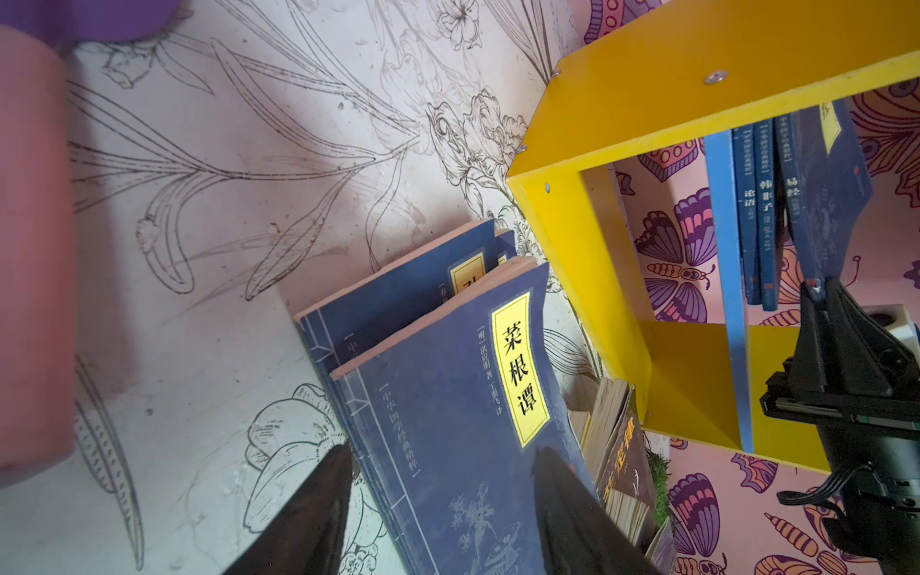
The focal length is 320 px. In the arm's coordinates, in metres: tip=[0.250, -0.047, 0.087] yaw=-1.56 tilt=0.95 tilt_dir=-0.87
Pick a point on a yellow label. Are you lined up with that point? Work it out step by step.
Yellow label: pixel (512, 316)
Spot straight below the gripper: (309, 410)
Offset right in the image: about 0.099 m
Offset up in the image: about 0.039 m
Image right, in the arm's axes = (cos(yaw), sin(yaw)) = (cos(-1.56), sin(-1.56)) = (0.011, -1.000)
Image up, in the arm's axes = (-sin(yaw), cos(yaw)) = (1.000, 0.011)
Move = offset right * image right + offset up * image up = 0.099 * (0.011, -1.000) + 0.039 * (1.000, 0.011) = (0.040, -0.099) m
New position = tip + move = (0.250, -0.047) + (0.040, -0.099) = (0.290, -0.146) m
Length of the move = sqrt(0.040^2 + (-0.099)^2) = 0.107 m
Lined up (within 0.02 m)? 0.107 >= 0.02, so no
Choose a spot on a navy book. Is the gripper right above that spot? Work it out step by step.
Navy book: pixel (822, 162)
Spot straight below the gripper: (309, 410)
Offset right in the image: about 0.242 m
Offset up in the image: about 0.129 m
Image right, in the arm's axes = (cos(yaw), sin(yaw)) = (cos(-1.56), sin(-1.56)) = (0.011, -1.000)
Image up, in the arm's axes = (-sin(yaw), cos(yaw)) = (1.000, 0.011)
Move = offset right * image right + offset up * image up = 0.242 * (0.011, -1.000) + 0.129 * (1.000, 0.011) = (0.132, -0.241) m
New position = tip + move = (0.250, -0.047) + (0.132, -0.241) = (0.382, -0.288) m
Length of the move = sqrt(0.132^2 + (-0.241)^2) = 0.275 m
Lined up (within 0.02 m)? 0.275 >= 0.02, so no
